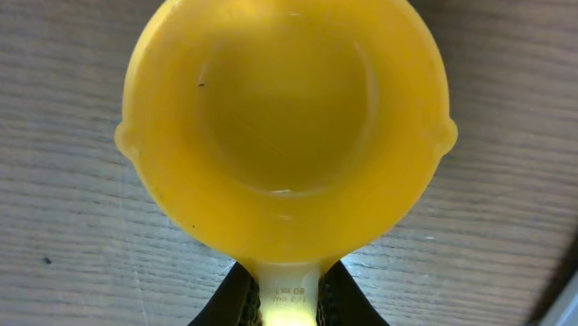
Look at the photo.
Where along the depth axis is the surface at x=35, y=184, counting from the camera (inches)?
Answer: It's about 3.8 in away.
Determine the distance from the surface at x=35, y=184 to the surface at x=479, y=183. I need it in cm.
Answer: I'd say 14.3 cm.
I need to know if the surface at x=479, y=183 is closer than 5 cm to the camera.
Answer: no
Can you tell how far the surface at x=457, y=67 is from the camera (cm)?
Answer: About 8.9 cm from the camera.
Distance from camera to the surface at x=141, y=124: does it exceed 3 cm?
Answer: yes
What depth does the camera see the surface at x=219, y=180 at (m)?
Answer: About 0.087 m.
